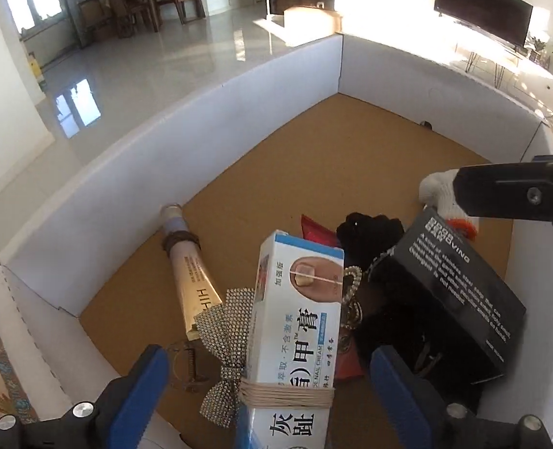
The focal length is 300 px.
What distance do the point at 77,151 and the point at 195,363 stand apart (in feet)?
6.179

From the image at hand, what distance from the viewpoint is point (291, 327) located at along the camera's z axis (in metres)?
0.124

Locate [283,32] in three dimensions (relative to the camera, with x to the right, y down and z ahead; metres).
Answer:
(0.089, -1.997, 2.610)

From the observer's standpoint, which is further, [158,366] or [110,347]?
[110,347]

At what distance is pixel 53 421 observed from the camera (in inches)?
2.05

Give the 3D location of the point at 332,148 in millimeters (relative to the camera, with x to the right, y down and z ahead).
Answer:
(64, -88, 330)

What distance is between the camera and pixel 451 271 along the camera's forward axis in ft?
0.487

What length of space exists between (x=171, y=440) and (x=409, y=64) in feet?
1.508

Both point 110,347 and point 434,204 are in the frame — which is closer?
point 110,347

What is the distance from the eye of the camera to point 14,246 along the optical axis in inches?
5.78

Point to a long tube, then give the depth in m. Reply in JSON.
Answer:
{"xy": [192, 272], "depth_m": 0.200}

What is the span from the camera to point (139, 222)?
0.240 meters

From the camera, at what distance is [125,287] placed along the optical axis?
0.227 m

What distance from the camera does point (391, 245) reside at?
0.677 ft

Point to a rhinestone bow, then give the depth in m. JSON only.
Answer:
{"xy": [226, 335], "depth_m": 0.149}

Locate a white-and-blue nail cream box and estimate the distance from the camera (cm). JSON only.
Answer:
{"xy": [294, 360], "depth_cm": 11.8}

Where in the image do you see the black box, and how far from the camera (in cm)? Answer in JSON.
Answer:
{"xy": [454, 292], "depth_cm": 14.2}

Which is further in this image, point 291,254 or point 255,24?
point 255,24

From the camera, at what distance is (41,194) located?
1.302m

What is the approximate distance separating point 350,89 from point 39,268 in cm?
43.7

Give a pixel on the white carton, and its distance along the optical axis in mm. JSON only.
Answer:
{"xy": [177, 127], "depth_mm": 230}

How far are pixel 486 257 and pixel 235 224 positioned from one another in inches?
9.56
